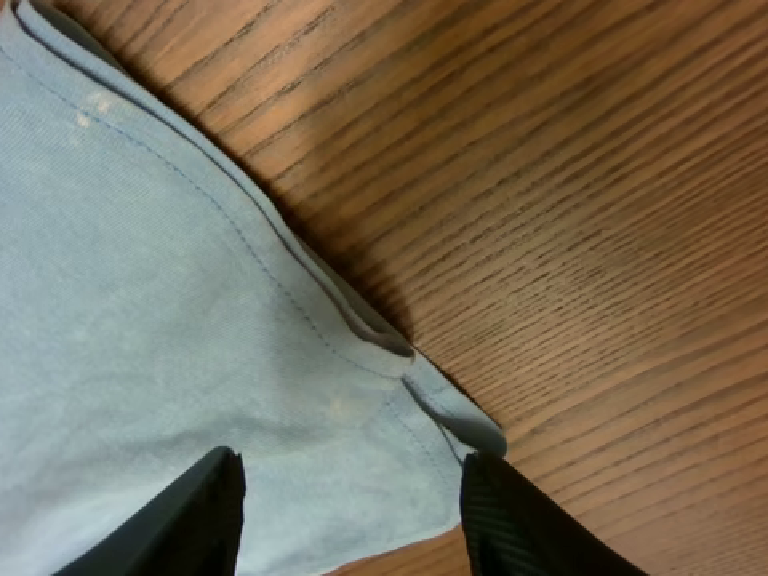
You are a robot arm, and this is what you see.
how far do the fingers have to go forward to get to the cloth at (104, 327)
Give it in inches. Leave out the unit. 3.3
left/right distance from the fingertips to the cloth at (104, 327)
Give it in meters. left 0.085
